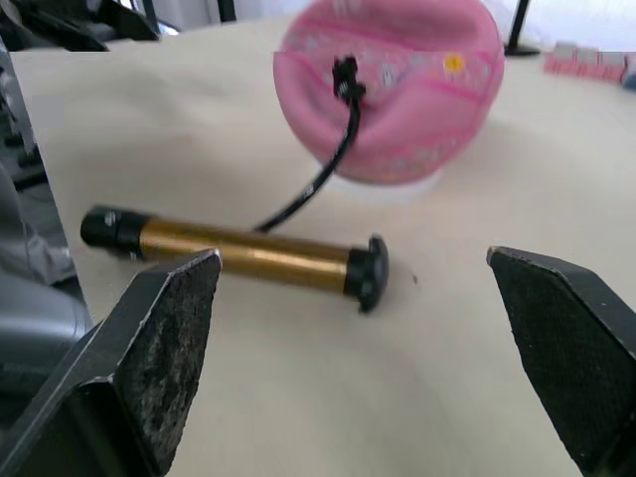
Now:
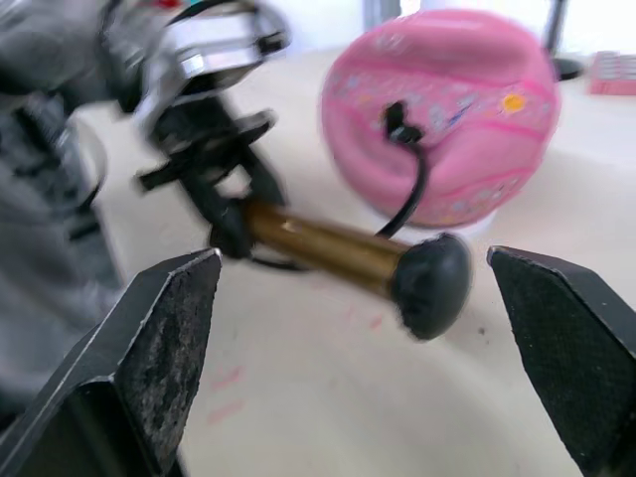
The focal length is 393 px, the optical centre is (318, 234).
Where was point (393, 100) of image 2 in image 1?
[346, 58]
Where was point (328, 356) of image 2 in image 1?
[262, 301]
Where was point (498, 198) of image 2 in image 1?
[437, 159]
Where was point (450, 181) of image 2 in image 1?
[391, 138]
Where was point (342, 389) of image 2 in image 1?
[272, 331]
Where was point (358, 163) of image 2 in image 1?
[306, 117]
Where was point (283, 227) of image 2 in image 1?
moved
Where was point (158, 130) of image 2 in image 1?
moved
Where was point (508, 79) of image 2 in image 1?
[453, 40]
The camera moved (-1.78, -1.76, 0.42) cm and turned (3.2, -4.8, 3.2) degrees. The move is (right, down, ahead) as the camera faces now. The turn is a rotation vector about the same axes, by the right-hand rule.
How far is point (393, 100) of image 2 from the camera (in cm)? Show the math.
Match in image 1: (346, 58)
Lens distortion: small
Corrected for the turn = (346, 58) rotated by (-3.2, 4.8, -3.2) degrees = (369, 80)
Disparity in x = 369 - 393 = -24 px
Pixels from centre = 369 - 318 = 51 px
Depth = (focal length × move right - pixels from centre × move ahead) / disparity = (393 × (-1.78) - 51 × 0.42) / (-24) = (-699.54 - 21.42) / (-24) = -720.96 / (-24) = 30.0 cm
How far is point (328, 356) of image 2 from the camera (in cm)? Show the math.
Match in image 1: (262, 301)
Lens distortion: small
Corrected for the turn = (262, 301) rotated by (-3.2, 4.8, -3.2) degrees = (299, 325)
Disparity in y = 325 - 356 = -31 px
Pixels from centre = 325 - 234 = 91 px
Depth = (focal length × move down - pixels from centre × move ahead) / disparity = (393 × (-1.76) - 91 × 0.42) / (-31) = (-691.68 - 38.22) / (-31) = -729.9 / (-31) = 23.5 cm
